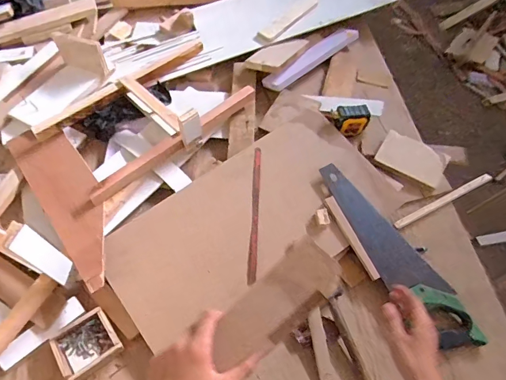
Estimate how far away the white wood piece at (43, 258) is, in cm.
66.7
